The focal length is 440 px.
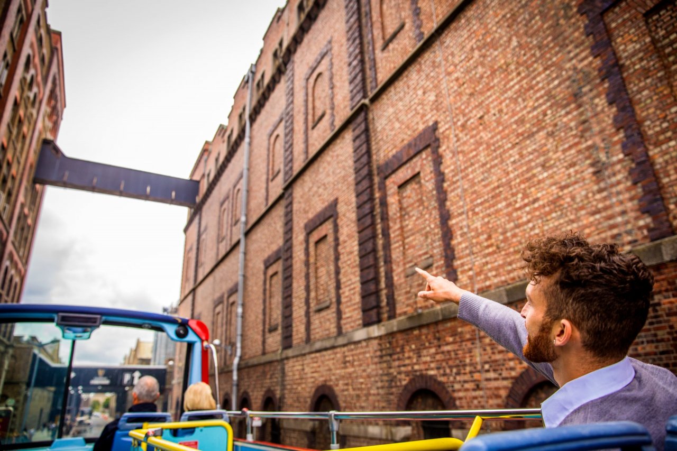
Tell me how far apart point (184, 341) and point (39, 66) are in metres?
25.5

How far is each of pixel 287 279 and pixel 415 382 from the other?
21.6 feet

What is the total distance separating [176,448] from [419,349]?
640 cm

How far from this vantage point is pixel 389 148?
10000mm

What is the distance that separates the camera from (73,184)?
79.1 ft

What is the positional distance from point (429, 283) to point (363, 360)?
745cm

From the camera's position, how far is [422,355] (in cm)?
788

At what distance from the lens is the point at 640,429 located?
876mm

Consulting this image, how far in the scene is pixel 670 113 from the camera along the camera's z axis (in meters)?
5.35

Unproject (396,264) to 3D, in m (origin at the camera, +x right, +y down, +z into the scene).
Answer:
(1.20, 0.79, 9.12)

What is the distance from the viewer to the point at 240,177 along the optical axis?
67.3ft

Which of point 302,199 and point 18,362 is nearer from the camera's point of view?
point 18,362

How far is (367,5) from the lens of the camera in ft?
38.8

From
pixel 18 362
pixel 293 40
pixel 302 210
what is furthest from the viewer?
pixel 293 40

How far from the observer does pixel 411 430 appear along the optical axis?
791cm

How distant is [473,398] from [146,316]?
4914 mm

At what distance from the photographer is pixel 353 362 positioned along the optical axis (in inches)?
383

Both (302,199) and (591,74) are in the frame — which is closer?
(591,74)

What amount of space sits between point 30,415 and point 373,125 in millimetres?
8471

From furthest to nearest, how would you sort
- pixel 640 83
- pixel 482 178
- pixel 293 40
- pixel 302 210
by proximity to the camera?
pixel 293 40 → pixel 302 210 → pixel 482 178 → pixel 640 83

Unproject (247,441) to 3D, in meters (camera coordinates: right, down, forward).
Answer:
(-0.91, 2.15, 4.42)

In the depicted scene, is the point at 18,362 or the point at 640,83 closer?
the point at 18,362

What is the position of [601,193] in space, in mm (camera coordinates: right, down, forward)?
(3485, -428, 5891)
